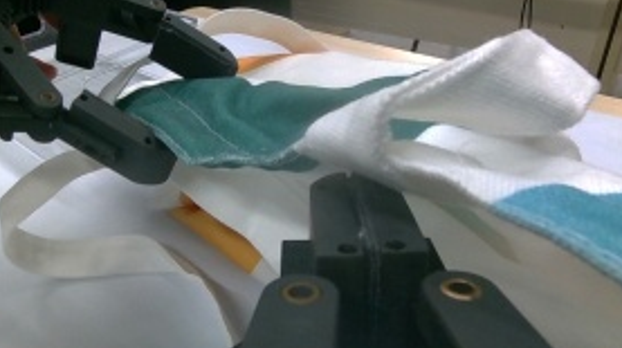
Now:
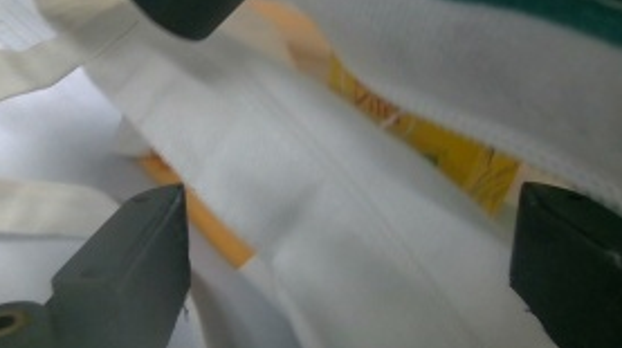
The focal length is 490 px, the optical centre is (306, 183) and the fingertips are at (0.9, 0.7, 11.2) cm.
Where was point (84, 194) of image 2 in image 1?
[135, 240]
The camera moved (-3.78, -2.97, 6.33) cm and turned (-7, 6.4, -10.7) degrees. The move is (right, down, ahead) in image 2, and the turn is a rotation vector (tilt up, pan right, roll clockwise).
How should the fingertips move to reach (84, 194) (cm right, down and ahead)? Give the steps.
In image 1: (135, 240)
Lens distortion: small
Corrected for the turn = (135, 240) rotated by (7, -6.4, 10.7) degrees = (69, 142)
Parallax in y = 142 − 194 = -52 px
Pixels from centre = 142 − 183 = -41 px
Depth = (focal length × move down − pixels from centre × move ahead) / parallax = (490 × (-2.97) − (-41) × 6.33) / (-52) = (-1455.3 − (-259.53)) / (-52) = -1195.77 / (-52) = 23.0 cm
Right of the camera = (x − centre x) × depth / focal length = (84 − 306) × 23.0 / 490 = -10.4 cm
Down from the camera = (y − centre y) × depth / focal length = (194 − 183) × 23.0 / 490 = 0.5 cm
Offset = (right, down, depth) − fingertips = (-10.4, 0.5, 23.0) − (0.9, 0.7, 11.2) = (-11.3, -0.2, 11.8) cm
Between the fingers? no
